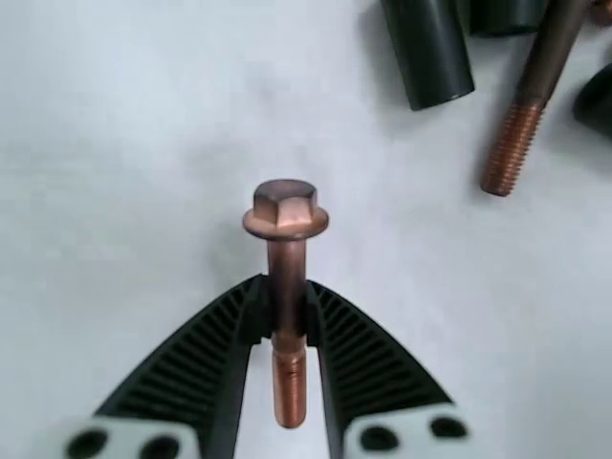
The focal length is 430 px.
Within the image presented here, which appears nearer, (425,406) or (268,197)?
(425,406)

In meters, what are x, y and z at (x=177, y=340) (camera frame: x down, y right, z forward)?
(0.026, -0.030, 0.101)

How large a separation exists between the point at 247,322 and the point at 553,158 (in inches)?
4.18

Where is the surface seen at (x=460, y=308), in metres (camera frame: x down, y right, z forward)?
(0.027, 0.053, 0.148)

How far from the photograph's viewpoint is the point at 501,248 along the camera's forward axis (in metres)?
0.142

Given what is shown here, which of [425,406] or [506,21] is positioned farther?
[506,21]

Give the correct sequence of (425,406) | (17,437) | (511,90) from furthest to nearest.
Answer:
(17,437) > (511,90) > (425,406)

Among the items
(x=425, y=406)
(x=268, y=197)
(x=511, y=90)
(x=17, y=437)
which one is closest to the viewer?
(x=425, y=406)

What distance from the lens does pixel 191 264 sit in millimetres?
149

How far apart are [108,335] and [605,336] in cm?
17.4

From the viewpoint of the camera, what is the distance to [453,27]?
11.7cm

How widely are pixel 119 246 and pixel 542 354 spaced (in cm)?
15.1

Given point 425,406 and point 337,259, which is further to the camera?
point 337,259

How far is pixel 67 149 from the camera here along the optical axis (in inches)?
5.62

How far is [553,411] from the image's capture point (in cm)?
15.5

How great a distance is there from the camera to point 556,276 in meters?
0.144

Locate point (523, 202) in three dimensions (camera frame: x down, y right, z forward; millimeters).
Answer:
(-8, 70, 139)

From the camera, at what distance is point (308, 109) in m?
0.136

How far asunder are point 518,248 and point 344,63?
0.082 meters

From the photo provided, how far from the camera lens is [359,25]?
0.131 meters

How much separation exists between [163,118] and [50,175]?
0.144 feet

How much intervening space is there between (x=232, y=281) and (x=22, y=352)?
0.084 m

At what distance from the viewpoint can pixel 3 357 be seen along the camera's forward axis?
0.526ft
